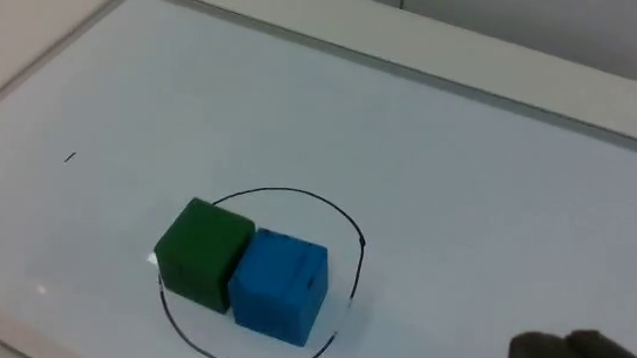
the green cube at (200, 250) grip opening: 5.4cm
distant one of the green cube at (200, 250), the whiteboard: the whiteboard
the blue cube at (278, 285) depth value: 44.7cm
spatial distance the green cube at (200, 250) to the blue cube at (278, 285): 5.9cm
